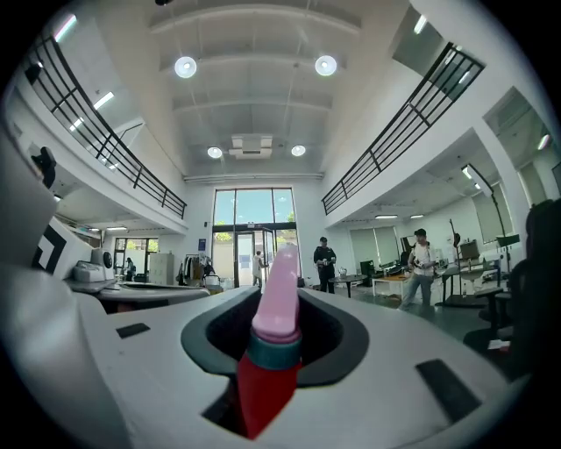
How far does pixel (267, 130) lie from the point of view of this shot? 382.5 centimeters
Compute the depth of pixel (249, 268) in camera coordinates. 423.9 centimeters
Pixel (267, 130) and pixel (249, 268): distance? 464.1 centimeters
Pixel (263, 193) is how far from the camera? 503.8 centimeters
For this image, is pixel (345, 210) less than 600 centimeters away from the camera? Yes
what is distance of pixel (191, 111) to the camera 277.6 centimeters
